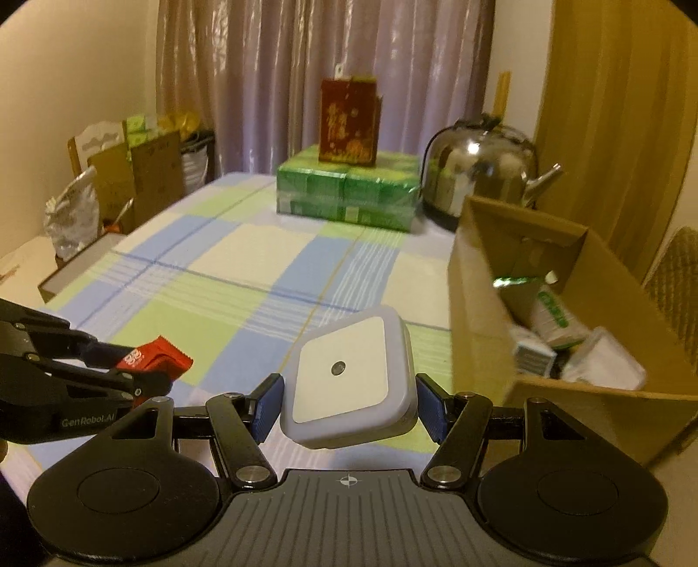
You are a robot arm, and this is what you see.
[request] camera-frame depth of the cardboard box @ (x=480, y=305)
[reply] 0.260 meters.
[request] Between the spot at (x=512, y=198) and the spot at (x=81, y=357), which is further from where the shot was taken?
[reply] The spot at (x=512, y=198).
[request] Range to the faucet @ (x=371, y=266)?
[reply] Not in the image.
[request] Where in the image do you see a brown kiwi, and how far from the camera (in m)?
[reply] Not in this picture.
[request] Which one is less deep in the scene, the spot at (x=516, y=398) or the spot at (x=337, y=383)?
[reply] The spot at (x=337, y=383).
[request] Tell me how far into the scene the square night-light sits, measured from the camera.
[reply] 0.125 meters.
